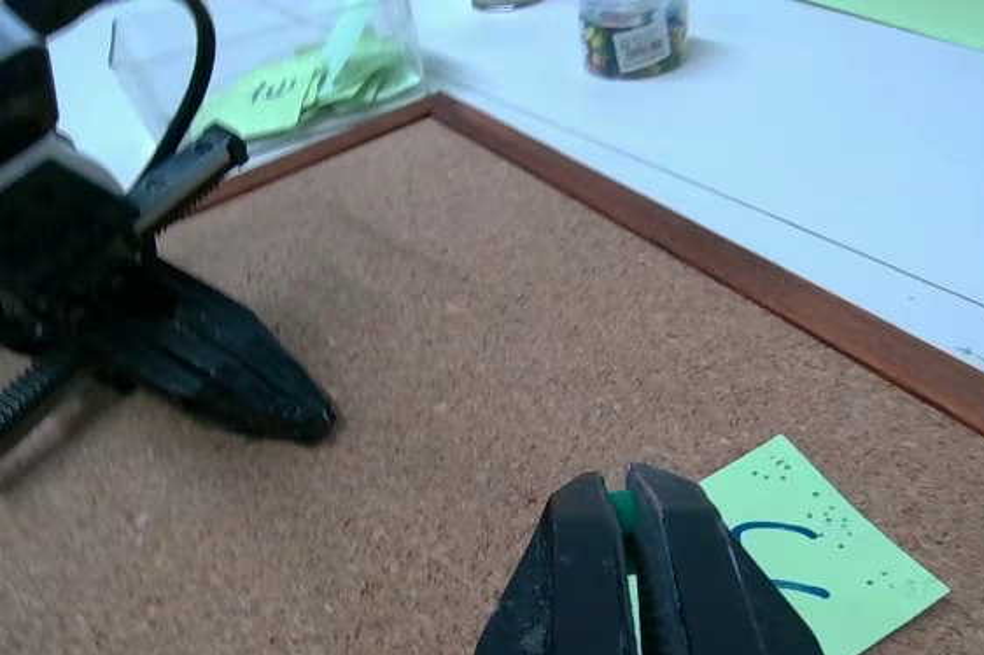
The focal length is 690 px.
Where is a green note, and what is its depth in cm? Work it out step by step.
Location: (850, 582)
Opposite edges: (757, 448), (892, 631)
Size in the image = √((892 - 757)² + (631 - 448)²) = 227 px
True size ≈ 5.2 cm
Depth = focal length × true size / size in the image = 690 × 5.2 / 227 = 15.8 cm
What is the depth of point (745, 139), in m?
0.309
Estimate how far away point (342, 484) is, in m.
0.180
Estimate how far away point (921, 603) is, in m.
0.142
